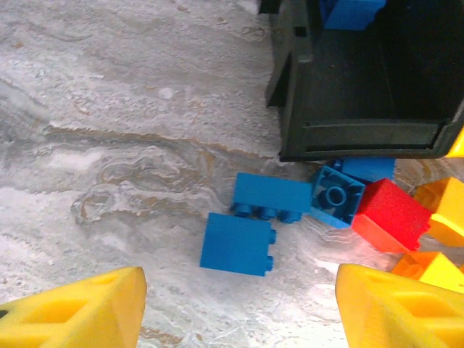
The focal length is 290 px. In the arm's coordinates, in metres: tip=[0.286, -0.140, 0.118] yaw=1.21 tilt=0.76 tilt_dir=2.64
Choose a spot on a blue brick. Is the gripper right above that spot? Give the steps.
Blue brick: pixel (235, 244)
Going straight down, the gripper lands at: (223, 274)
Gap right in the image ≈ 0.008 m
Gap up in the image ≈ 0.017 m
Image right, in the arm's axes = (cos(yaw), sin(yaw)) = (cos(1.21), sin(1.21)) = (0.353, 0.936)
Image up, in the arm's axes = (-sin(yaw), cos(yaw)) = (-0.936, 0.353)
Move = gap right · image right + gap up · image up = 0.008 · (0.353, 0.936) + 0.017 · (-0.936, 0.353) = (-0.013, 0.013) m
New position = tip + move = (0.286, -0.140) + (-0.013, 0.013) = (0.273, -0.127) m
Length of the move = √((-0.013)² + 0.013²) = 0.018 m
Lined up (within 0.02 m)? 0.018 < 0.02, so yes
